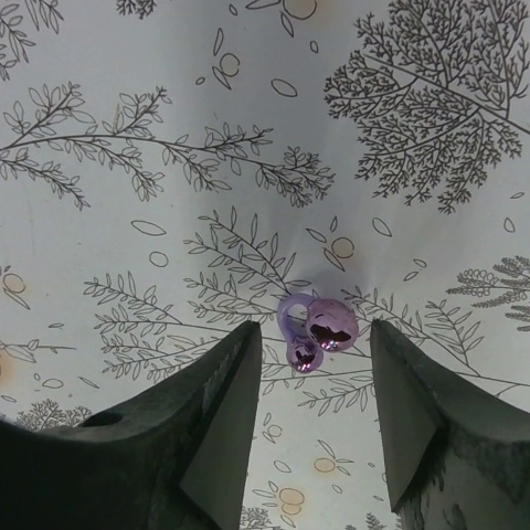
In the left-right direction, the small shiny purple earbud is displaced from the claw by 0.5 cm to the right.
